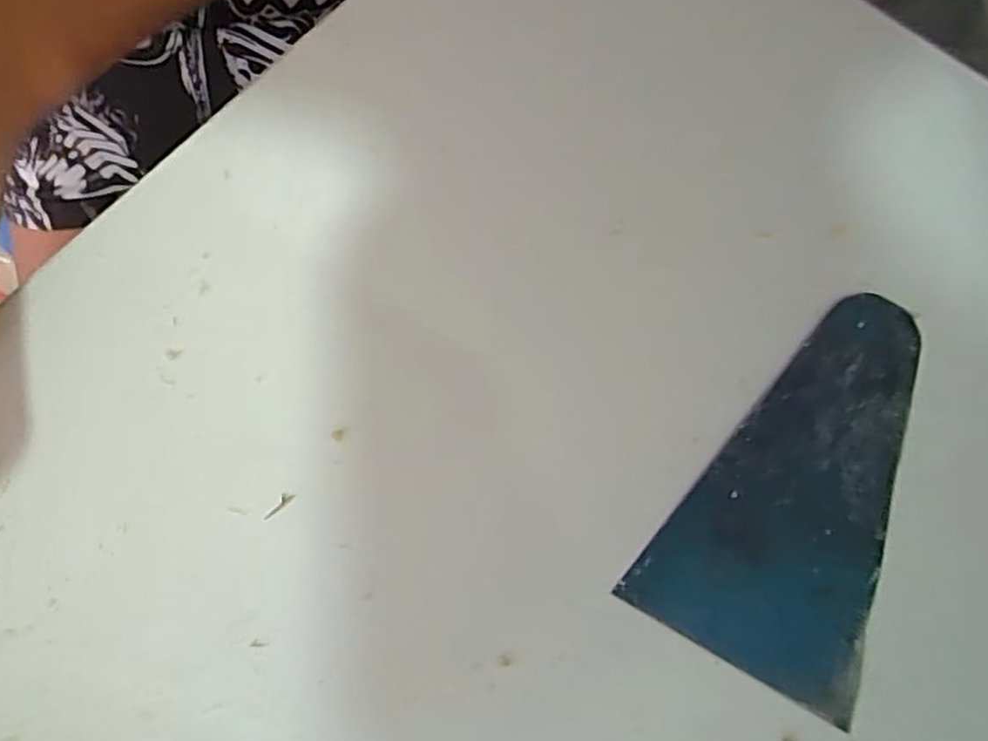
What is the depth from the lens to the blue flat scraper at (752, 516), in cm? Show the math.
Edges: (912, 316), (712, 654)
Physical size across the line of sight ≈ 9.0 cm
Size in pixels = √((912 − 712)² + (654 − 316)²) = 393 px
Focal length ≈ 640 px
Distance = focal length × physical size ÷ size in pixels = 640 × 9.0 ÷ 393 = 14.7 cm
